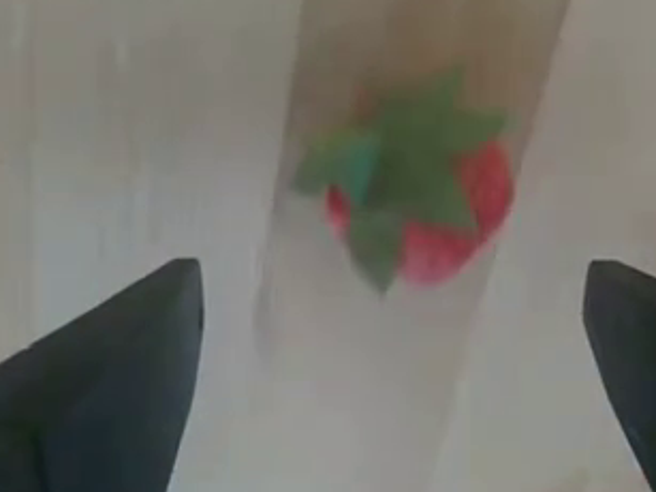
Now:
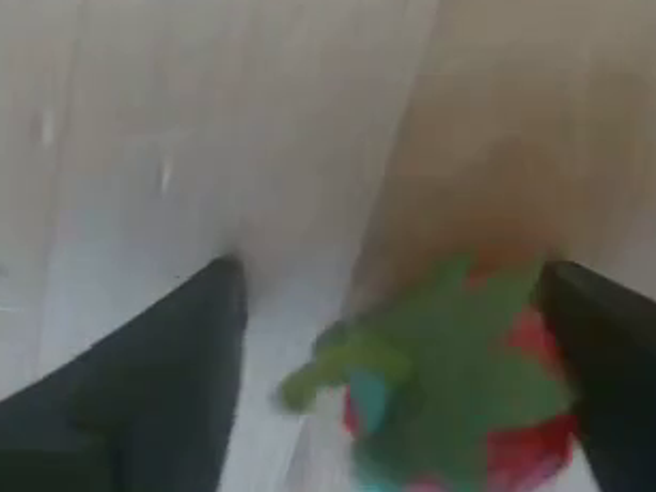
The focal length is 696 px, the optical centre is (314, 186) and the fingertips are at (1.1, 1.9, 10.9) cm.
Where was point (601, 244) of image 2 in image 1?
[483, 76]
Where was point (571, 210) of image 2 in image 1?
[455, 47]
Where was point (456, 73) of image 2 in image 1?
out of view
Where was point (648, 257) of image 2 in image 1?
[522, 87]
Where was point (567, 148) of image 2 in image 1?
out of view
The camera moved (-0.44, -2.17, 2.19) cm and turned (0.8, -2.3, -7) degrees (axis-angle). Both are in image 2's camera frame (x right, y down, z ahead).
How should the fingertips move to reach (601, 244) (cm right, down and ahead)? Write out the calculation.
Match in image 1: (483, 76)
Lens distortion: small
With the camera's turn undone = (483, 76) rotated by (-0.8, 2.3, 7) degrees = (524, 108)
Disparity in y = 108 − 244 = -136 px
Pixels from centre = 108 − 186 = -78 px
Depth = (focal length × move down − pixels from centre × move ahead) ÷ disparity = (696 × (-2.17) − (-78) × 2.19) ÷ (-136) = (-1510.32 − (-170.82)) ÷ (-136) = -1339.5 ÷ (-136) = 9.8 cm
Right of the camera = (x − centre x) × depth ÷ focal length = (601 − 314) × 9.8 ÷ 696 = 4.0 cm
Down from the camera = (y − centre y) × depth ÷ focal length = (244 − 186) × 9.8 ÷ 696 = 0.8 cm
From the fingertips = (right, down, depth) − fingertips = (4.0, 0.8, 9.8) − (1.1, 1.9, 10.9) = (2.9, -1.1, -1.1) cm
If I closed now, would that point be between the fingertips? maybe
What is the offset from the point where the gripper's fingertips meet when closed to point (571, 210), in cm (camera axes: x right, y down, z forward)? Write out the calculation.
Match in image 1: (455, 47)
Lens distortion: small
With the camera's turn undone = (455, 47) rotated by (-0.8, 2.3, 7) degrees = (499, 76)
Disparity in y = 76 − 210 = -134 px
Pixels from centre = 76 − 186 = -110 px
Depth = (focal length × move down − pixels from centre × move ahead) ÷ disparity = (696 × (-2.17) − (-110) × 2.19) ÷ (-134) = (-1510.32 − (-240.9)) ÷ (-134) = -1269.42 ÷ (-134) = 9.5 cm
Right of the camera = (x − centre x) × depth ÷ focal length = (571 − 314) × 9.5 ÷ 696 = 3.5 cm
Down from the camera = (y − centre y) × depth ÷ focal length = (210 − 186) × 9.5 ÷ 696 = 0.3 cm
From the fingertips = (right, down, depth) − fingertips = (3.5, 0.3, 9.5) − (1.1, 1.9, 10.9) = (2.4, -1.6, -1.4) cm
If I closed now, would that point be between the fingertips? no
